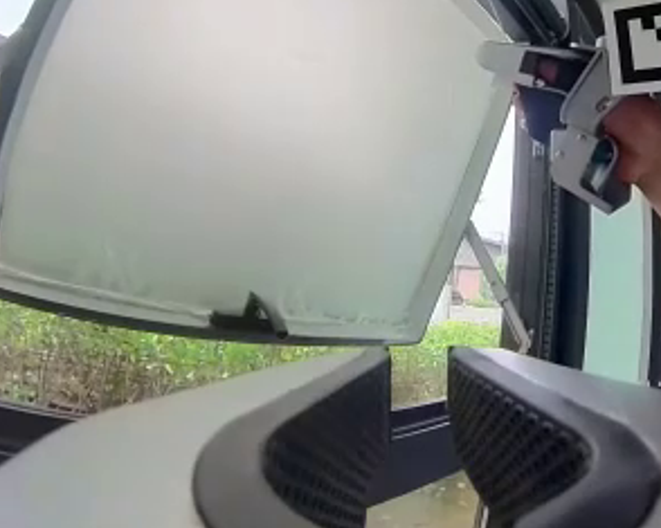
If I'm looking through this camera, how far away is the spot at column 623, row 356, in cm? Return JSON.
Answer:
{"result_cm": 126.9}
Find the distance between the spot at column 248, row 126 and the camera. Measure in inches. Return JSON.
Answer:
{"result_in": 19.0}
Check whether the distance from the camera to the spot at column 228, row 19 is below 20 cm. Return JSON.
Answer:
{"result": false}
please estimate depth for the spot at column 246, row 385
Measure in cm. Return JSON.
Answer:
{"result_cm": 8.8}
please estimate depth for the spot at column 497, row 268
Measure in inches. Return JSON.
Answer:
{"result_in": 25.5}
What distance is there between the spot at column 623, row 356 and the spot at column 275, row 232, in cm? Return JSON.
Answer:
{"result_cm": 171.2}
